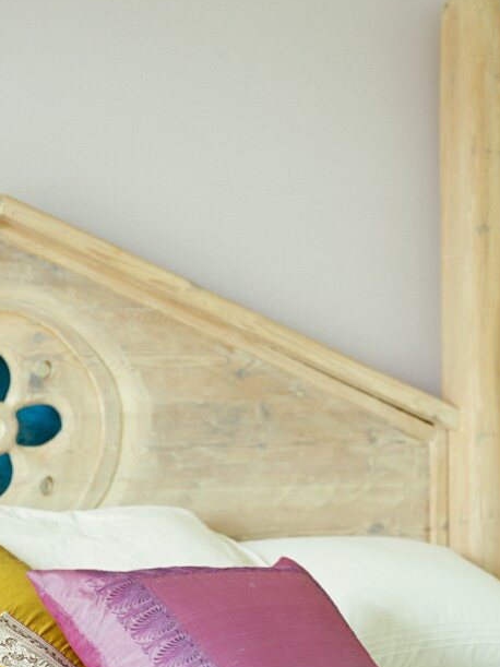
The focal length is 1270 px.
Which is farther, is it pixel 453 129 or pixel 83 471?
pixel 453 129

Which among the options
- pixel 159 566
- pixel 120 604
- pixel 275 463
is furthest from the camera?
pixel 275 463

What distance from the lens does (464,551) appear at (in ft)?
7.91

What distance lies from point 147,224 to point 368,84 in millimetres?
571

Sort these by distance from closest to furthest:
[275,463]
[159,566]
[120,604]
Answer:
1. [120,604]
2. [159,566]
3. [275,463]

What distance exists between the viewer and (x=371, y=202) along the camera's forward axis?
260 centimetres

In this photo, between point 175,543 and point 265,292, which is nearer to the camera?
point 175,543

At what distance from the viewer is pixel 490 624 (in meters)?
2.07

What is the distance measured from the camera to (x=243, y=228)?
247 centimetres

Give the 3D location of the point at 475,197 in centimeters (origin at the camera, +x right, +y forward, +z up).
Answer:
(44, 251, 27)

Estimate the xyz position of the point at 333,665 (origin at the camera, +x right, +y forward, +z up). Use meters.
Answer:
(0.10, 1.49, -0.39)

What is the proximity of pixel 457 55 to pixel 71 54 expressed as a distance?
0.77 metres

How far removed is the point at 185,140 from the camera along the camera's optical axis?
243 cm

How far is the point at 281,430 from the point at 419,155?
27.3 inches

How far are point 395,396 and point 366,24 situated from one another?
2.53 feet

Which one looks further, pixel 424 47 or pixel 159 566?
pixel 424 47

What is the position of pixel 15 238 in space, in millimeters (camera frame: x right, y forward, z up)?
(-393, 2169, 158)

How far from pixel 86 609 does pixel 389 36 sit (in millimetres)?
1552

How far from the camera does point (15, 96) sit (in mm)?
2300

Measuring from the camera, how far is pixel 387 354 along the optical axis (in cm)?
258

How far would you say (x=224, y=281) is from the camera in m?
2.45

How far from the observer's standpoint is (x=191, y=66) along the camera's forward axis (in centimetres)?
245

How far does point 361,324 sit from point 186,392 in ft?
1.54
